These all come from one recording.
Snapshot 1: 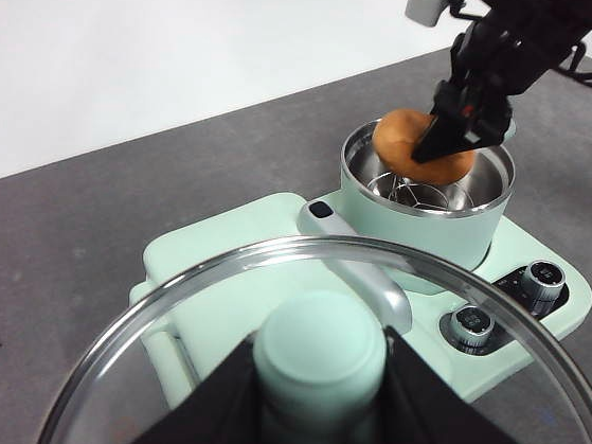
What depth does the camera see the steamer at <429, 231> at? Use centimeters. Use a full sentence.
The camera is separated from the steamer at <429, 231> by 39.7 centimeters.
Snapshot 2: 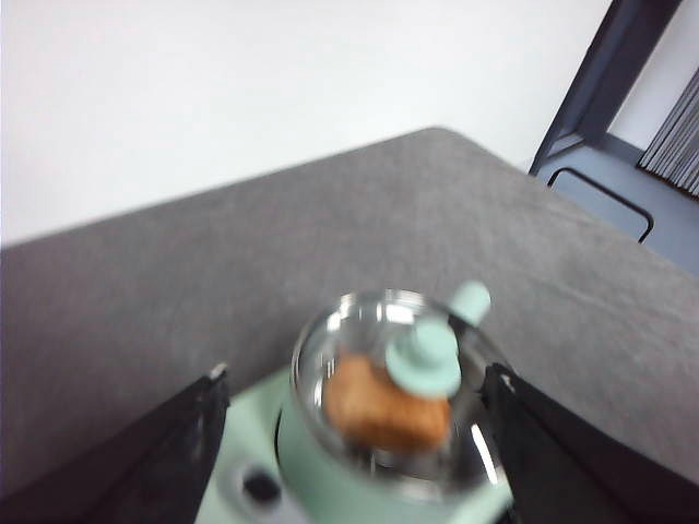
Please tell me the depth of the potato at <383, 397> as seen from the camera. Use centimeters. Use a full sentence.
The potato at <383, 397> lies at roughly 32.1 centimeters from the camera.
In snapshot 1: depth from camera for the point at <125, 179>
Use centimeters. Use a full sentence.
The z-distance from the camera to the point at <125, 179> is 66.5 centimeters.
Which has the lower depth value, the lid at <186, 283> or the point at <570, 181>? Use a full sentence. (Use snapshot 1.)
In the comparison between the lid at <186, 283> and the point at <570, 181>, the closer to the camera is the lid at <186, 283>.
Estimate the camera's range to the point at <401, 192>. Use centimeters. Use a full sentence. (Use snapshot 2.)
The photo places the point at <401, 192> at a depth of 76.7 centimeters.
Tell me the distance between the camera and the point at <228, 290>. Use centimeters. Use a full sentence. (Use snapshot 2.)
The distance from the camera to the point at <228, 290> is 53.7 centimeters.
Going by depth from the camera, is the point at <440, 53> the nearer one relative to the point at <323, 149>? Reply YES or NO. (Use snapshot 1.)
NO
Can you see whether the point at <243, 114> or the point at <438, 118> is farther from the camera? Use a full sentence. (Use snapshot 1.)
Depth comparison of the point at <243, 114> and the point at <438, 118>: the farther is the point at <243, 114>.
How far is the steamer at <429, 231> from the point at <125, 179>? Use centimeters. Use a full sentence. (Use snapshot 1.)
As the crow flies, the steamer at <429, 231> to the point at <125, 179> is 43.9 centimeters.
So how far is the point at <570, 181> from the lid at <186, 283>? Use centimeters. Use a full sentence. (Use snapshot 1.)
The point at <570, 181> and the lid at <186, 283> sit about 61.5 centimeters from each other.
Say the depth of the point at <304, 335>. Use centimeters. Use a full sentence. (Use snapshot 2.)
The range from the camera to the point at <304, 335> is 33.4 centimeters.
